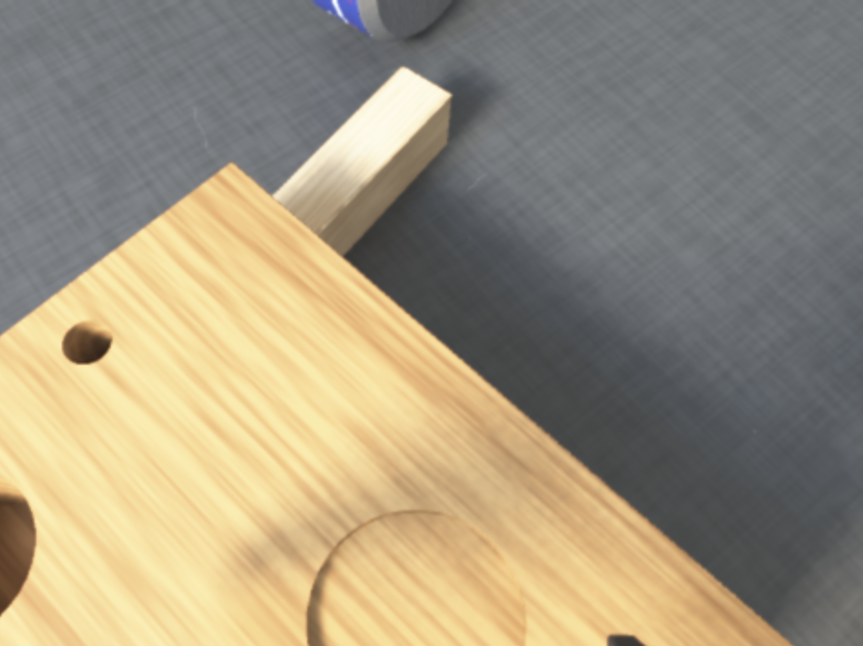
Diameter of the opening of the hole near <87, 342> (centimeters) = 1.2
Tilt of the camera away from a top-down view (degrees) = 27
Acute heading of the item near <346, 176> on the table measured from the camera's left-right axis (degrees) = 54
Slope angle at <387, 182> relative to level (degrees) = 90
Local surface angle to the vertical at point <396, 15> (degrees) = 0
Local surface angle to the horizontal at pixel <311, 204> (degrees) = 0
